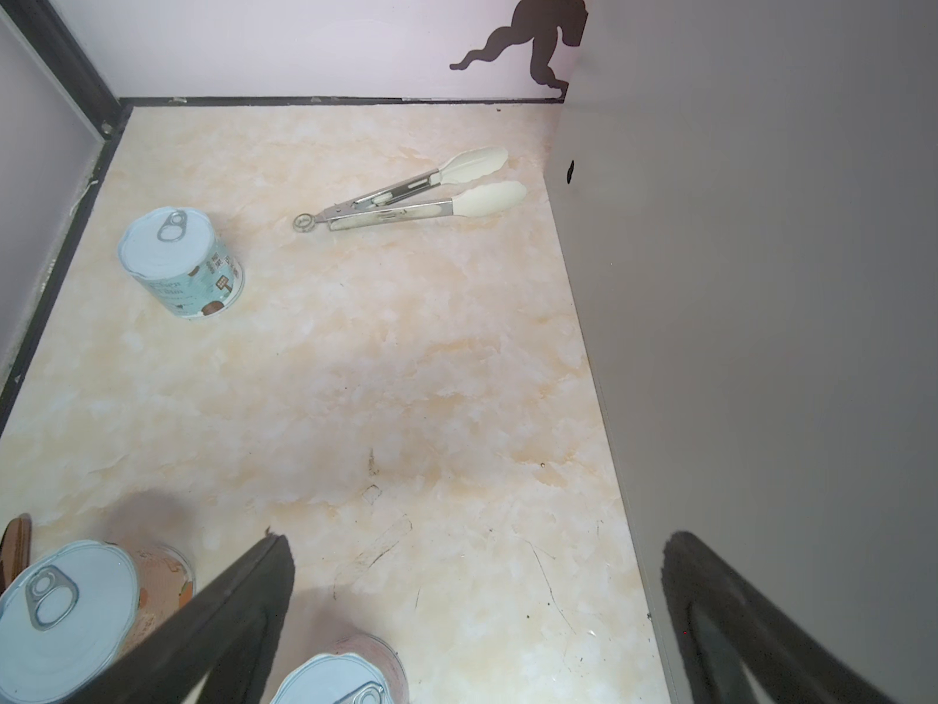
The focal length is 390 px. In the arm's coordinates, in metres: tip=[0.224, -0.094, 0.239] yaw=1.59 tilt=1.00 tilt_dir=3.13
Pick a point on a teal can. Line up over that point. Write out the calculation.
Teal can: pixel (172, 250)
Going straight down, the gripper lands at: (452, 578)
Error right in the picture ≈ -0.244 m
Error up in the picture ≈ 0.224 m
Picture right, in the arm's axes = (cos(yaw), sin(yaw)) = (cos(1.59), sin(1.59)) = (-0.019, 1.000)
Picture up, in the arm's axes = (-sin(yaw), cos(yaw)) = (-1.000, -0.019)
Move = error right × picture right + error up × picture up = -0.244 × (-0.019, 1.000) + 0.224 × (-1.000, -0.019) = (-0.219, -0.248) m
Goal = tip + move = (0.224, -0.094) + (-0.219, -0.248) = (0.005, -0.342) m
Length of the move = √((-0.219)² + (-0.248)²) = 0.331 m
Lined up before moving (within 0.02 m)? 0.331 ≥ 0.02, so no
